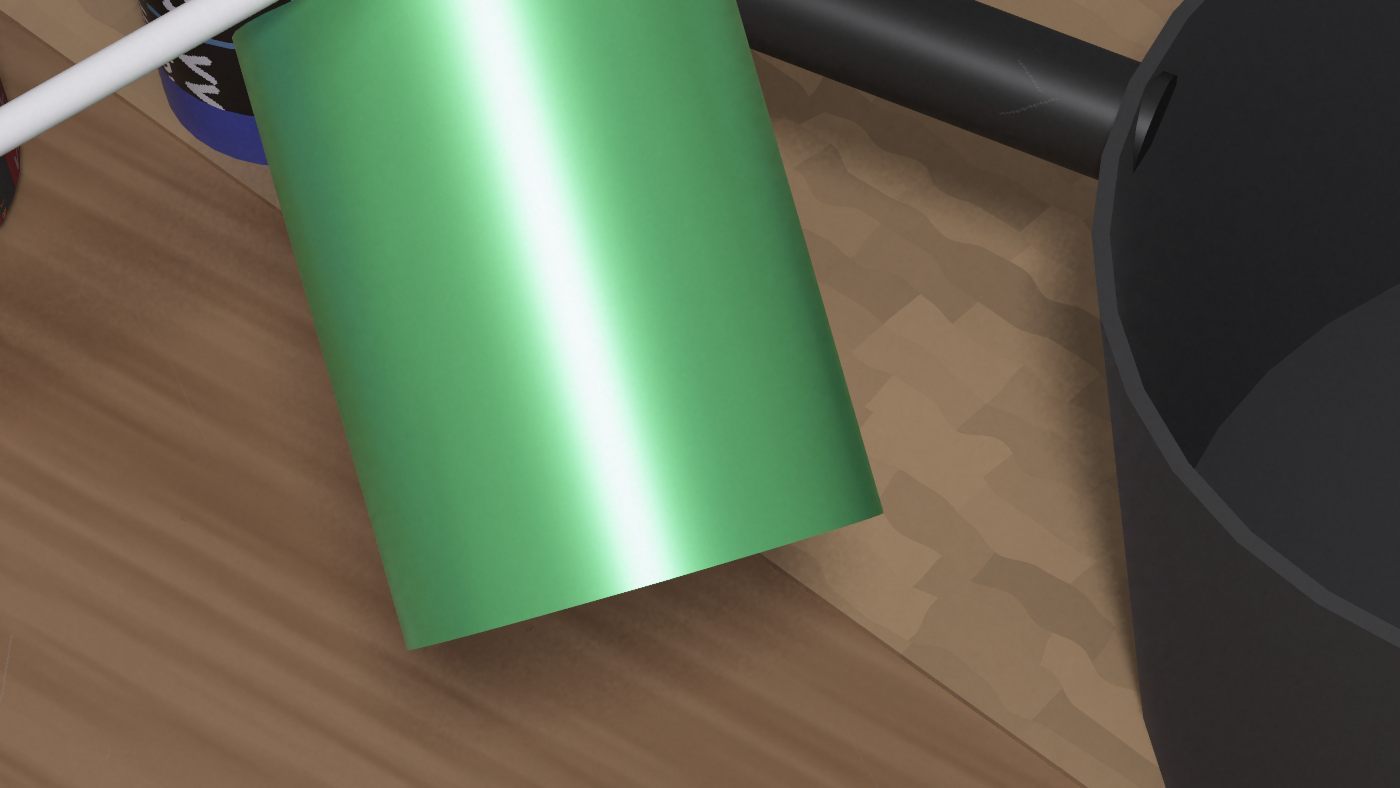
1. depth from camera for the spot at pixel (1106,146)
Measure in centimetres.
81.5 centimeters
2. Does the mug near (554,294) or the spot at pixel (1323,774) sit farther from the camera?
the spot at pixel (1323,774)
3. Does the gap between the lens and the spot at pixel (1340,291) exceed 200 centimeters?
no
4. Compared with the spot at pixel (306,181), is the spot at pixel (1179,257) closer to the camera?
no
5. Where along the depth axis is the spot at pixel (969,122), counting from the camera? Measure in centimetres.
83.2 centimeters
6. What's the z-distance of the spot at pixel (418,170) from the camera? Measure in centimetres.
67.0 centimeters
